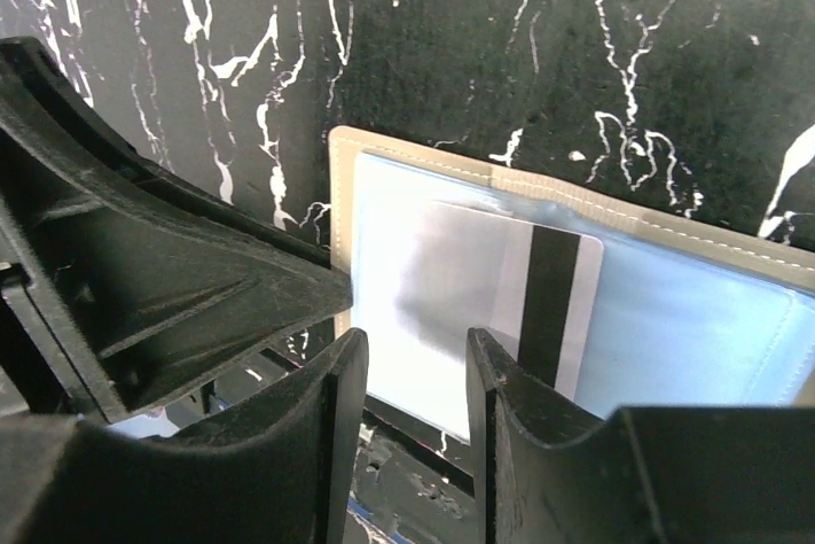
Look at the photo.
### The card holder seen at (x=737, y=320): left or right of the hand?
The lateral correction needed for the card holder seen at (x=737, y=320) is to the right.

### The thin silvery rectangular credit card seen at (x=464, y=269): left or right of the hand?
The lateral correction needed for the thin silvery rectangular credit card seen at (x=464, y=269) is to the right.

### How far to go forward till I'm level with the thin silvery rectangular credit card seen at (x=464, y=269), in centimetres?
Projected onto the approach axis, the distance from the fingertips to the thin silvery rectangular credit card seen at (x=464, y=269) comes to 2.3 centimetres.

